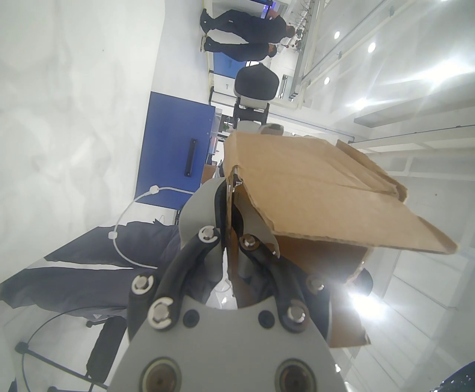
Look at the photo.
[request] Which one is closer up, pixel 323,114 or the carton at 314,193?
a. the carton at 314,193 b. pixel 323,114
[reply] a.
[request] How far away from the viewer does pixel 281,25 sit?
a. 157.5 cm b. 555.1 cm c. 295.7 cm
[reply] c.
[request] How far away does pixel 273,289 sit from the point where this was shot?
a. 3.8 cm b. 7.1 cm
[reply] b.
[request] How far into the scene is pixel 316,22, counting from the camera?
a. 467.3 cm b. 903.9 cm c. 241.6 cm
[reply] a.
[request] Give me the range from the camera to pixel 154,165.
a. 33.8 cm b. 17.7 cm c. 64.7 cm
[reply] c.
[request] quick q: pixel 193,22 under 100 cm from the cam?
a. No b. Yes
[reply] a.
